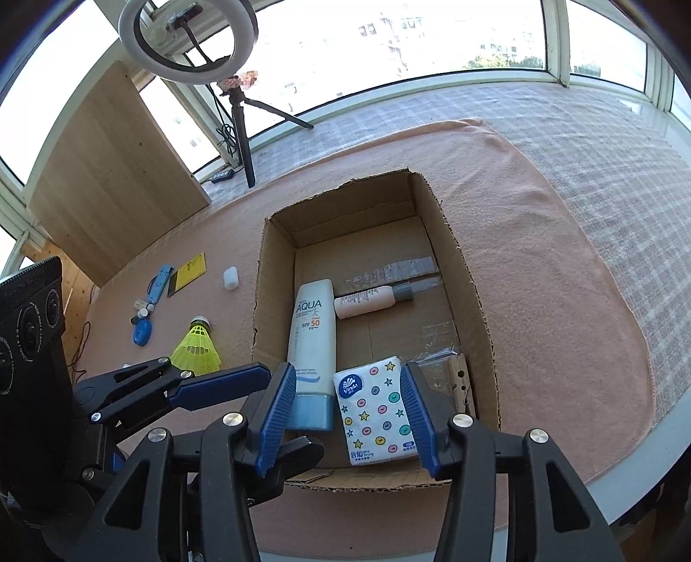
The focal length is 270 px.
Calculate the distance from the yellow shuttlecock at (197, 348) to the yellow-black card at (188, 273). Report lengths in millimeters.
184 millimeters
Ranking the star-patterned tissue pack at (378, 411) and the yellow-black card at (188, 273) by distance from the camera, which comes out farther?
the yellow-black card
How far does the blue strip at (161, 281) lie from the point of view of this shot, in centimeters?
40.8 centimeters
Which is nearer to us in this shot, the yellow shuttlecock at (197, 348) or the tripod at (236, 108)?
the yellow shuttlecock
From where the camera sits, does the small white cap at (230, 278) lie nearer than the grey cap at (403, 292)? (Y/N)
N
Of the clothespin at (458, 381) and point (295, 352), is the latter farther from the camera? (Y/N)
Y
